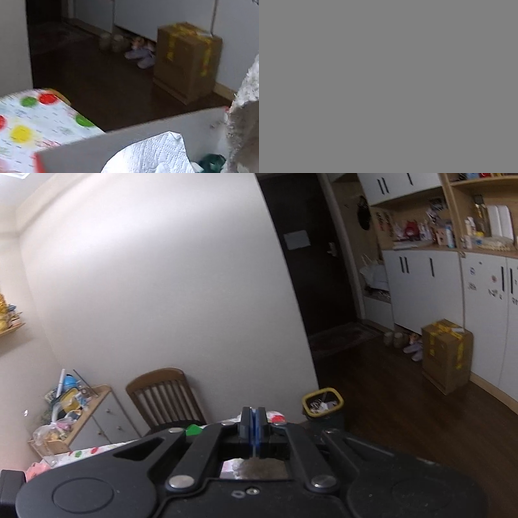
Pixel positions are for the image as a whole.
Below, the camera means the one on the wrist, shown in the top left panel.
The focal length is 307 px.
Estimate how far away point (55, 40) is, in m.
2.69
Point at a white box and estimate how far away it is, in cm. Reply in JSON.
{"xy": [86, 155], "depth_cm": 35.5}
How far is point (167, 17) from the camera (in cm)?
214.5
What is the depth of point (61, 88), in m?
2.05
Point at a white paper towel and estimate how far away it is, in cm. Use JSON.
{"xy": [160, 172], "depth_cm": 16.5}
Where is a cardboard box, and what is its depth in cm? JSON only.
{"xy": [186, 61], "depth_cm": 180.0}
